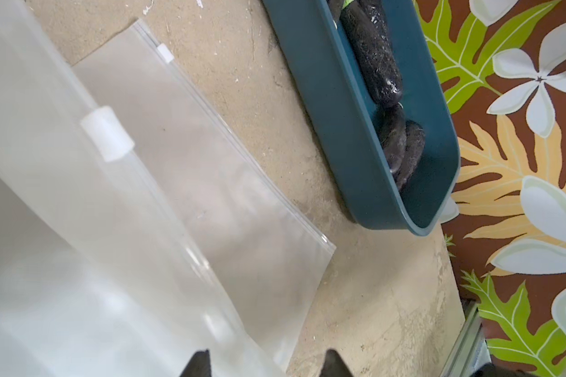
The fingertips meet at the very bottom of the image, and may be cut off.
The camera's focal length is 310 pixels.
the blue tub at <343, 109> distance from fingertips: 241mm
